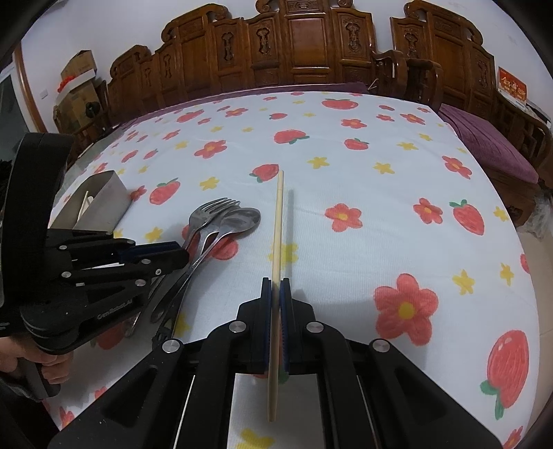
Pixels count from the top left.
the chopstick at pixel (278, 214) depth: 18 cm
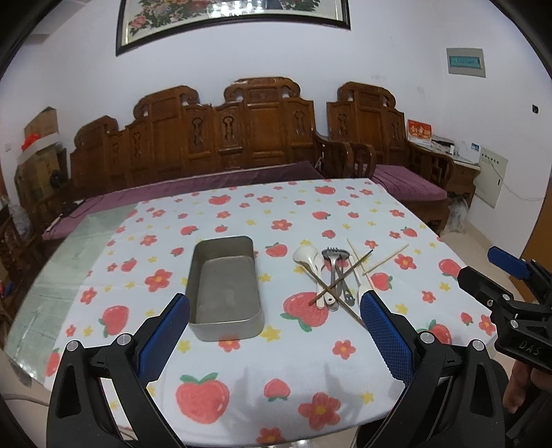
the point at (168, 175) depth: 132 cm
